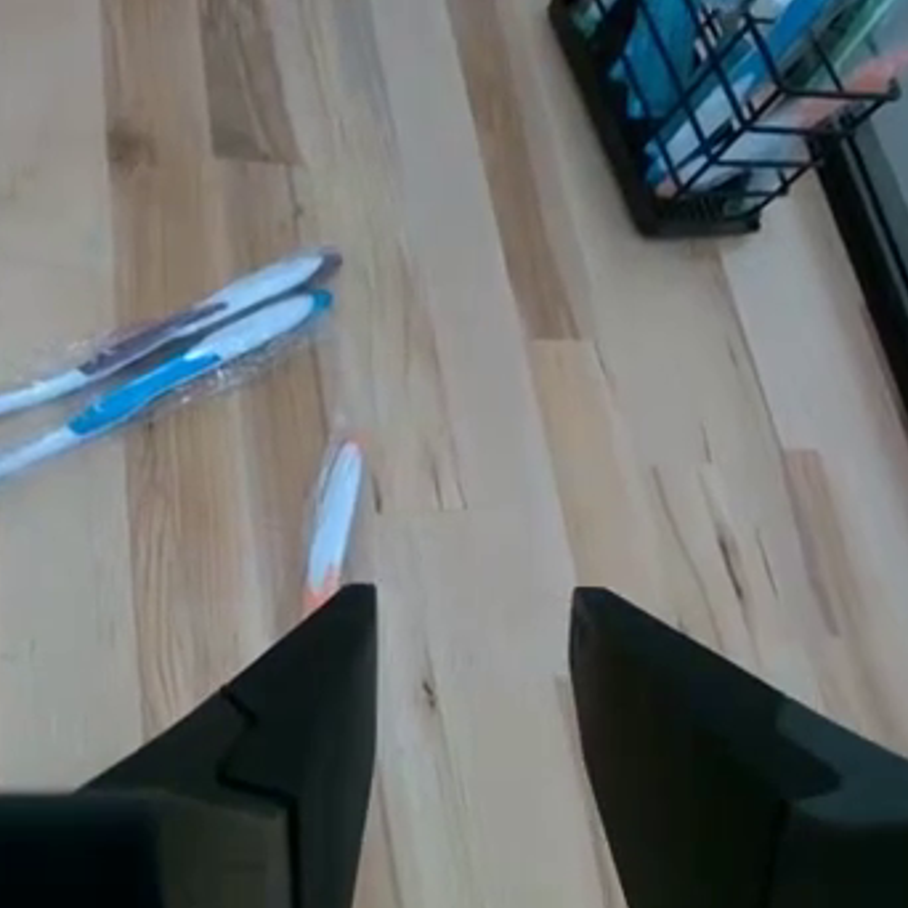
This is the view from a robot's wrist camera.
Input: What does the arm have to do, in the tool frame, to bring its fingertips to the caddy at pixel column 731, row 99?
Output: Right 13.9 cm, up 7.7 cm and forward 32.0 cm
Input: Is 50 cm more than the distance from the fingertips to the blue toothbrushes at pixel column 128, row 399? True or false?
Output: True
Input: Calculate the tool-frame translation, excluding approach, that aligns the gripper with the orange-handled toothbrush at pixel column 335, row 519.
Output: Left 3.3 cm and down 7.5 cm
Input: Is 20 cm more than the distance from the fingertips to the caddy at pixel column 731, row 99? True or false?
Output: False
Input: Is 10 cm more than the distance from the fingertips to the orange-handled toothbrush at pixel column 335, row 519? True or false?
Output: False
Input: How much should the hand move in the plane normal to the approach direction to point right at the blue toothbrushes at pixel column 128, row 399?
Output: Left 10.6 cm and down 2.9 cm
